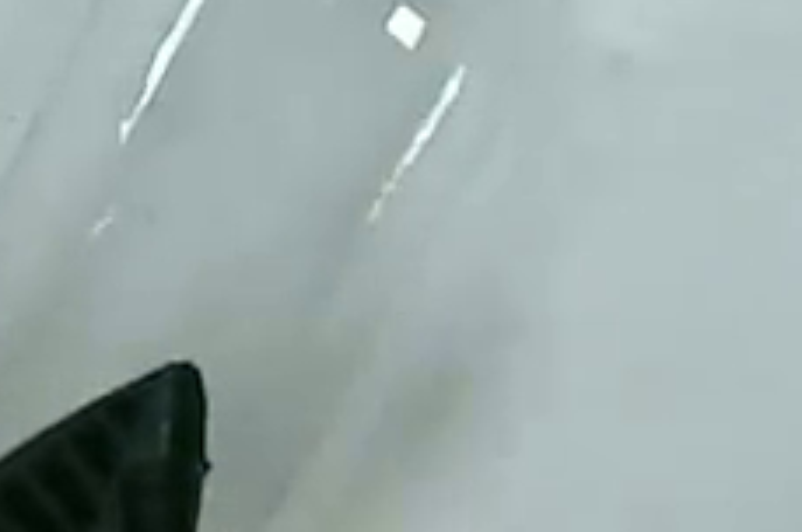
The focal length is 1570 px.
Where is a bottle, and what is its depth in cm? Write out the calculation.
Location: (302, 89)
Edge pixels: (63, 73), (443, 267)
Apparent size = √((443 − 63)² + (267 − 73)²) = 427 px
True size ≈ 4.6 cm
Depth = focal length × true size / apparent size = 1570 × 4.6 / 427 = 16.9 cm
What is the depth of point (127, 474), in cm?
12.2
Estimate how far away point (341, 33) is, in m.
0.167
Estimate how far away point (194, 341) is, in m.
0.173
